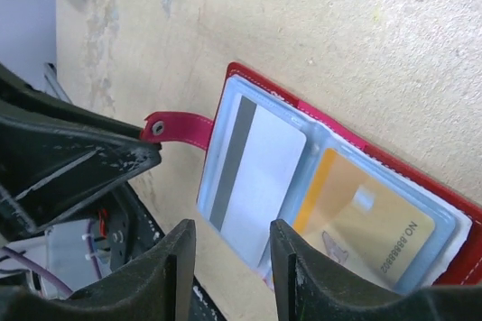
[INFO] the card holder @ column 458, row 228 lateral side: Right.
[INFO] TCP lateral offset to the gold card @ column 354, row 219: 5.0 cm right.
